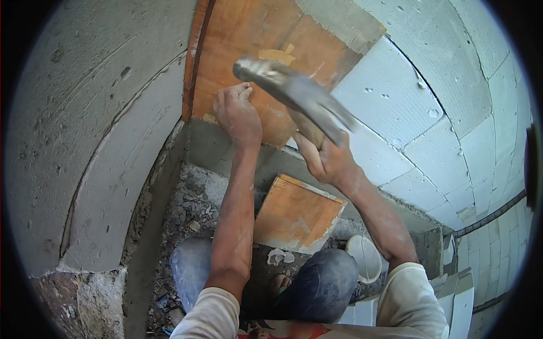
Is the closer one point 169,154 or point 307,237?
point 169,154

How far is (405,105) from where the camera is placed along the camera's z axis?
0.305m

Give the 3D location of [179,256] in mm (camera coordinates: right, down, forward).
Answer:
(-192, 181, 290)

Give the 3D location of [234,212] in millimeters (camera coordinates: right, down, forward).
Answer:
(-67, 78, 297)

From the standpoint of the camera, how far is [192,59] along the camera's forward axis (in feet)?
0.869

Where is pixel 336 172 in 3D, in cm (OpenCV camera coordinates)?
(9.8, 0.6, 25.5)

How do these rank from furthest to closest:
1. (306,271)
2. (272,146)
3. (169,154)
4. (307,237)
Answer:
(307,237) > (272,146) > (169,154) > (306,271)

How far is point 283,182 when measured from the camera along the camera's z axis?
63.8 cm

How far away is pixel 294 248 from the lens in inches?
28.22

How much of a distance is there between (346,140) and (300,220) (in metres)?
0.518

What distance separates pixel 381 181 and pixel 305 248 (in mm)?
444

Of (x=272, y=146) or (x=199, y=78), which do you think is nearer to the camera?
(x=199, y=78)

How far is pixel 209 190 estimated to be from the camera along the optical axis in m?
0.686

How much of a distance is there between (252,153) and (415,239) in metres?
1.751

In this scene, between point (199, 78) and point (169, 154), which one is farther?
point (169, 154)

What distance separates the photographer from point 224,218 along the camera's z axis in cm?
29.7

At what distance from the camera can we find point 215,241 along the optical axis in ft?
0.934

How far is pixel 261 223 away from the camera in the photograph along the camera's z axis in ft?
2.133

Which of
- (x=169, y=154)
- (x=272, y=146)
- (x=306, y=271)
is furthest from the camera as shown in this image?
(x=272, y=146)

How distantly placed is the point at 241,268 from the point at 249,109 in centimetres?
30.0

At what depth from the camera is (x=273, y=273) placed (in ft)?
2.090

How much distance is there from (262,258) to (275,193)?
284 millimetres

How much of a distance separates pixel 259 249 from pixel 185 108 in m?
0.590
